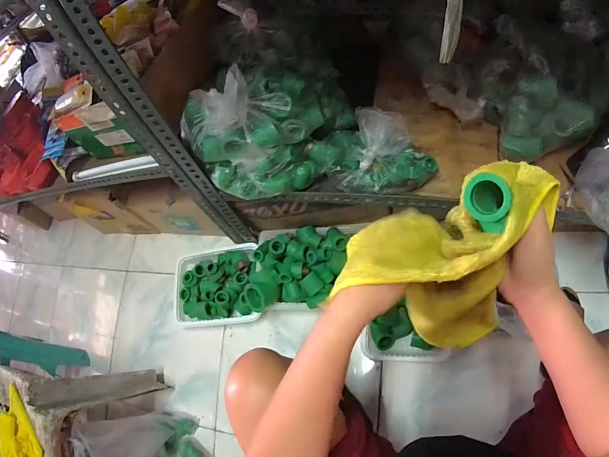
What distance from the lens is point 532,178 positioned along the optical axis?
0.275 m

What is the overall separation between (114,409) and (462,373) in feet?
3.303

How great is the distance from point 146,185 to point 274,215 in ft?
1.086

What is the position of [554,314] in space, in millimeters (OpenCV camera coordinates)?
(229, 77, 257)

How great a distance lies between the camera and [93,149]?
715 mm

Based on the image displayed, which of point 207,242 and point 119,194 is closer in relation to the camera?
point 119,194

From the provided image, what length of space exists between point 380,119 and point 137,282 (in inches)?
34.06

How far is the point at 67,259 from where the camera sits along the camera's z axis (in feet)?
3.892

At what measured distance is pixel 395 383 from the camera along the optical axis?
726 millimetres

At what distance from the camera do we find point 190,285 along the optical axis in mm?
940

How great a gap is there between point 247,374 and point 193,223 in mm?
652

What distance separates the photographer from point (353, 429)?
387 millimetres

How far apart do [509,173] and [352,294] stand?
0.197 meters

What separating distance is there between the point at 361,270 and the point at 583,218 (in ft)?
1.703

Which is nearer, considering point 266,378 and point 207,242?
point 266,378

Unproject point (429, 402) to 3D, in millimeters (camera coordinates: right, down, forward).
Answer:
(273, 392, 681)

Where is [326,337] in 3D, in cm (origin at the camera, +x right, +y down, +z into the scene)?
(1.9, 10.0, 31.2)

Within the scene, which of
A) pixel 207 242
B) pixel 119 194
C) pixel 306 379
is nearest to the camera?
pixel 306 379

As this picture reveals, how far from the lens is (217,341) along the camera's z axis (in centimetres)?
87.9

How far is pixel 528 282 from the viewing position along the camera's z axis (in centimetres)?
27.9

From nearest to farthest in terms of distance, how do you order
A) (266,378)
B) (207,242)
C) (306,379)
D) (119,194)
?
(306,379) < (266,378) < (119,194) < (207,242)

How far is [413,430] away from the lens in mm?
666
